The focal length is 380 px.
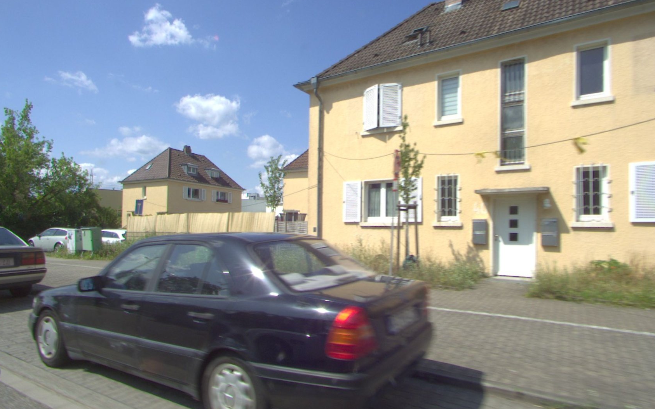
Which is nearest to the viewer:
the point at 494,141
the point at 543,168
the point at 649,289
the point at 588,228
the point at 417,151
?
the point at 649,289

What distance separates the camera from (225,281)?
4.79 meters

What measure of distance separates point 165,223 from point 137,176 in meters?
29.4

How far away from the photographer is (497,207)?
10.4 metres

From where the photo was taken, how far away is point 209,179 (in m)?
46.6

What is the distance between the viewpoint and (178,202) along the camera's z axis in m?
41.9

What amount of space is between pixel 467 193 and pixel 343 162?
14.2 ft

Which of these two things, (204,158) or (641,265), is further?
(204,158)

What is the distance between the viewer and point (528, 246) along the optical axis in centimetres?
990

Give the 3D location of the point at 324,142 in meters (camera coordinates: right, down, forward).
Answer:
(-0.08, -2.09, 13.61)

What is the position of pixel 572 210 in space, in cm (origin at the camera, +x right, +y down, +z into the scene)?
(603, 15, 925)

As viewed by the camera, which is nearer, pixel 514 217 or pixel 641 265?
pixel 641 265

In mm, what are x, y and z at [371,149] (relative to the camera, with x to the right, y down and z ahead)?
(1463, -1729, 12509)

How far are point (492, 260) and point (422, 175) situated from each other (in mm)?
3035

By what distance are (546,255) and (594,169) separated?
2.32 m

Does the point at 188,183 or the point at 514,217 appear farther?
the point at 188,183

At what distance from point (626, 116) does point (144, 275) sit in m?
10.4

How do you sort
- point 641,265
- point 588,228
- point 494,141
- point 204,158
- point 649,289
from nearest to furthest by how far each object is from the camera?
point 649,289
point 641,265
point 588,228
point 494,141
point 204,158

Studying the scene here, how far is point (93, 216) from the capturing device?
1389 inches

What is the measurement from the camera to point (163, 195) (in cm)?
4131

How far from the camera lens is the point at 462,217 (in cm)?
1075

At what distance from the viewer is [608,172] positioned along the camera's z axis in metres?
8.97

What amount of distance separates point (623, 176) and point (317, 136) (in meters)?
9.00
